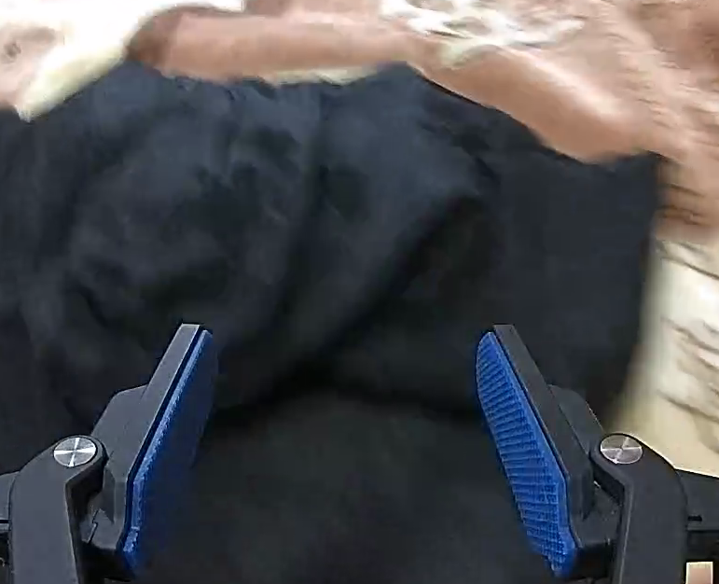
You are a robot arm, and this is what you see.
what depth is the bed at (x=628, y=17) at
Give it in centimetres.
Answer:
51.0
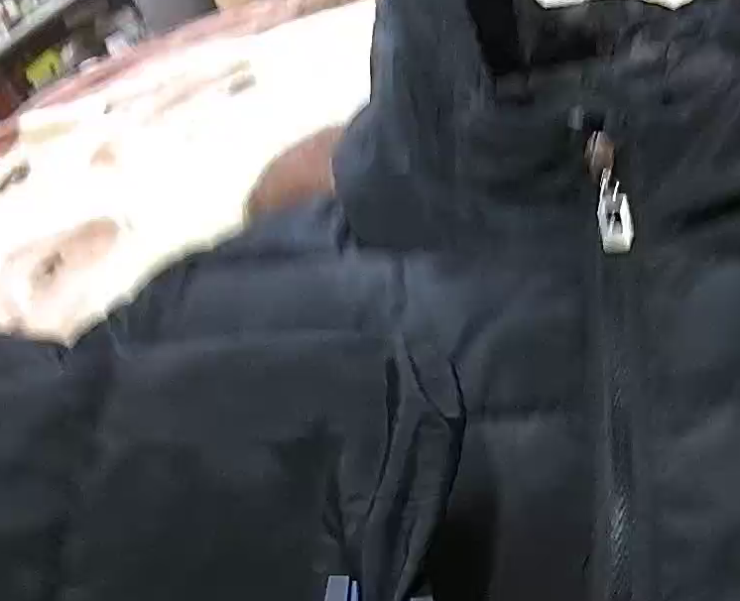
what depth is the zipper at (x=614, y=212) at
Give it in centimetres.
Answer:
21.0
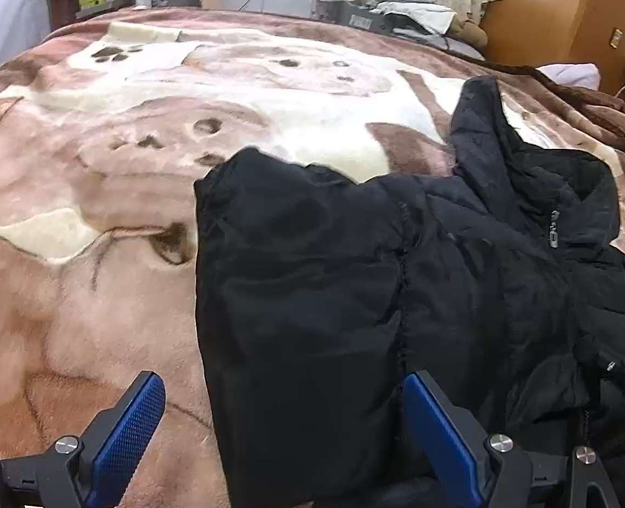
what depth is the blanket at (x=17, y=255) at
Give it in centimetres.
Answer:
19.9
